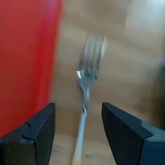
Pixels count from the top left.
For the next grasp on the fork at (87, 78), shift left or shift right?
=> Right.
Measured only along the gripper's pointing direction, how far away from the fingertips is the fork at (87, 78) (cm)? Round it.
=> About 9 centimeters.
